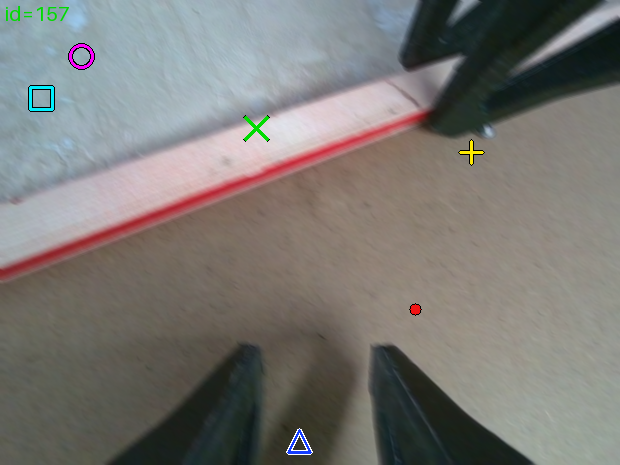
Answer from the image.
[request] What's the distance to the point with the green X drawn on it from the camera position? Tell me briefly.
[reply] It's roughly 10.8 centimetres from the lens.
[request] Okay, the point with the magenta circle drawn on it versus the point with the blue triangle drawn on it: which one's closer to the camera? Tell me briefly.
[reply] The point with the blue triangle drawn on it is nearer.
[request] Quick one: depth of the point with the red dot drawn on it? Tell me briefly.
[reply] Its depth is about 11.4 centimetres.
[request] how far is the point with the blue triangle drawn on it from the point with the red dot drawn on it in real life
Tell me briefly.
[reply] About 4.9 centimetres, straight-line.
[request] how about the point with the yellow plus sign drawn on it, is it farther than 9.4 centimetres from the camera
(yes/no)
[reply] Yes.
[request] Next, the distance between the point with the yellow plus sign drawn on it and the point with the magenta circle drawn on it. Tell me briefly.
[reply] Roughly 13.9 centimetres in a straight line.
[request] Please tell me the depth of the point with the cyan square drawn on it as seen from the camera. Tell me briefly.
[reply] Estimated at 12.0 centimetres.
